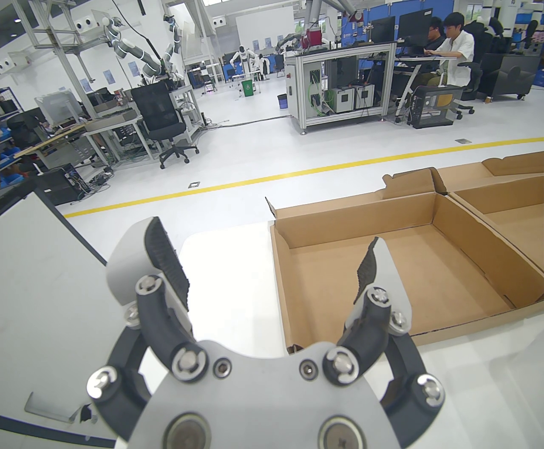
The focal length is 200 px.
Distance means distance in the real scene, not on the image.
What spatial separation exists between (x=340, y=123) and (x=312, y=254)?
324.9cm

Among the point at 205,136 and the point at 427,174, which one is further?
the point at 205,136

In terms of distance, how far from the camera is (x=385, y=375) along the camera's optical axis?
226 millimetres

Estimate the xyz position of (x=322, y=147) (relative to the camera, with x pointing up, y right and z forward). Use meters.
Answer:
(0.975, 0.704, 2.468)

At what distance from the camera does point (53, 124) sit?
2783mm

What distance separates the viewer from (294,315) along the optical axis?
0.819 ft

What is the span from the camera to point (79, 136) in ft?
9.360

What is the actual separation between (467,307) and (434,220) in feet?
0.588

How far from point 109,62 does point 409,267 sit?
17.388ft

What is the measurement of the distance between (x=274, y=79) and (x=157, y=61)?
4.048 metres

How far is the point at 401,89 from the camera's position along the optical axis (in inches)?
111.23

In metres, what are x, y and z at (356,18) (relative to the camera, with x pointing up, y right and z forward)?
(2.679, 1.174, 2.396)

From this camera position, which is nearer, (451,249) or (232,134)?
(451,249)

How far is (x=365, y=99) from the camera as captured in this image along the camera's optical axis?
2883 mm

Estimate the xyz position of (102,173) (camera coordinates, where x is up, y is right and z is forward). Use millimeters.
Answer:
(863, -2596, 3121)

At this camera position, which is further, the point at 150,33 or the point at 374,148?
the point at 150,33

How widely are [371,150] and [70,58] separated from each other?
533.3cm

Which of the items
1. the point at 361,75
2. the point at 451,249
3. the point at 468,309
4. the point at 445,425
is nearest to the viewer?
the point at 445,425

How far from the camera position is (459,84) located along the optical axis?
2.358 meters

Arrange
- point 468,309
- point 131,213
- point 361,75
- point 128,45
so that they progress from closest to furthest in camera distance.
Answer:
1. point 468,309
2. point 131,213
3. point 128,45
4. point 361,75

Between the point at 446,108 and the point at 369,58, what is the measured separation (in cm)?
140.7

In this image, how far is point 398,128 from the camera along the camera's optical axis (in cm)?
257.1

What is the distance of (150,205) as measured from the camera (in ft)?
7.011
